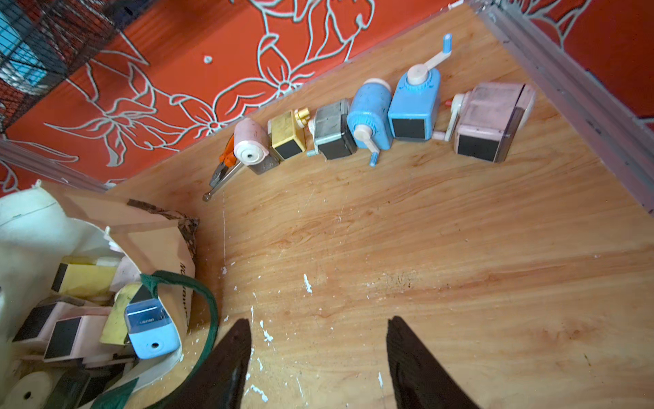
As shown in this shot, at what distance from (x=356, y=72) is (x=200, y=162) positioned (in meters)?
0.440

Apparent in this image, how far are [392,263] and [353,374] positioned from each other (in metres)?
0.131

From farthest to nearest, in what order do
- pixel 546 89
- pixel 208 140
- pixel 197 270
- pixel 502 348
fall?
pixel 208 140
pixel 197 270
pixel 546 89
pixel 502 348

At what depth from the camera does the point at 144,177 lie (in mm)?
707

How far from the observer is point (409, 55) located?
0.440 m

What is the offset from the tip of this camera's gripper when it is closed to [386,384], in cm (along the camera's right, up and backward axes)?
(7.3, -14.1, -15.8)

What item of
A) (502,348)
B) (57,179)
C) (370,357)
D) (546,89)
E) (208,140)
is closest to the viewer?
(502,348)

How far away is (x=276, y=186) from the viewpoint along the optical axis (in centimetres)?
44.9

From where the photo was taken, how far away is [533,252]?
9.71 inches

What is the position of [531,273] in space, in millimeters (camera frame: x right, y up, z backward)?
(223, -72, -240)

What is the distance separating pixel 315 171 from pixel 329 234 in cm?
12.1

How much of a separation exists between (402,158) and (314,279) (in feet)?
0.719

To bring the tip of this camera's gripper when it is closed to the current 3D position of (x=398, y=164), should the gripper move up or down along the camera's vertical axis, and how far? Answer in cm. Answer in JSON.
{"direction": "up", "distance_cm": 10.2}

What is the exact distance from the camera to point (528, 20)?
1.336ft

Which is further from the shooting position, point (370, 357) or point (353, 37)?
point (353, 37)

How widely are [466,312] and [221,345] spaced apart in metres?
0.268

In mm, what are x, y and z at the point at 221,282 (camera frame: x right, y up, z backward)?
(-178, -139, -412)

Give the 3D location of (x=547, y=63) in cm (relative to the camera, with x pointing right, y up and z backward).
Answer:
(35.2, 19.6, -35.2)

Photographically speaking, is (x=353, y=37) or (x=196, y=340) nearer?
(x=196, y=340)

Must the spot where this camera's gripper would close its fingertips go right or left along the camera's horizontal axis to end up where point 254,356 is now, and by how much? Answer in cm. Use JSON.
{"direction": "left", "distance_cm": 9.6}

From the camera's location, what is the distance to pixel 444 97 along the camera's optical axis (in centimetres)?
36.9

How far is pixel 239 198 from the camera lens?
0.480 meters

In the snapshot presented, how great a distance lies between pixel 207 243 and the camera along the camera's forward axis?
469 mm

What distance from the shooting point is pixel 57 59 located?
35.6 cm

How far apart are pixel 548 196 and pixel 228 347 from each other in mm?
350

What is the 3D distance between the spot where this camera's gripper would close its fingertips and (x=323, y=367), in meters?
0.242

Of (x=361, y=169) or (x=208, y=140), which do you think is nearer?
(x=361, y=169)
